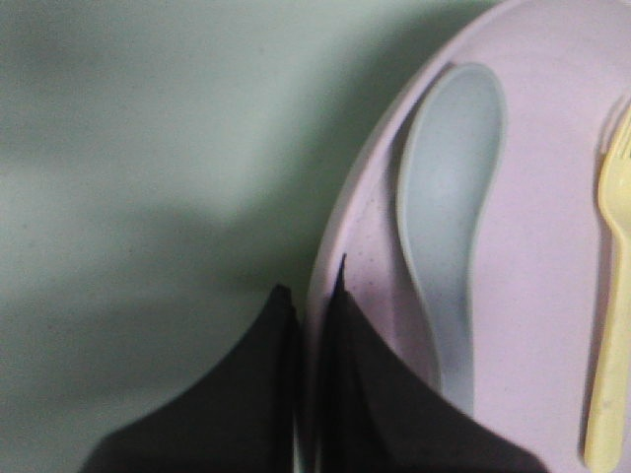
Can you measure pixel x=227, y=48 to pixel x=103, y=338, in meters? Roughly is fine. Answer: Just about 0.08 m.
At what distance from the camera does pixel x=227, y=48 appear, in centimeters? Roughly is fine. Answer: Maybe 14 cm.
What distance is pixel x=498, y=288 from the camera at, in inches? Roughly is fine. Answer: Approximately 7 in.
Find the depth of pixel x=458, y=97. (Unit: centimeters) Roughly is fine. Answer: Somewhere near 15 cm.
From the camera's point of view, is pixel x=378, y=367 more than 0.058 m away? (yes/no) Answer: Yes.
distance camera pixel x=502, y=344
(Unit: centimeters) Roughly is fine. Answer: Depth: 19 cm.
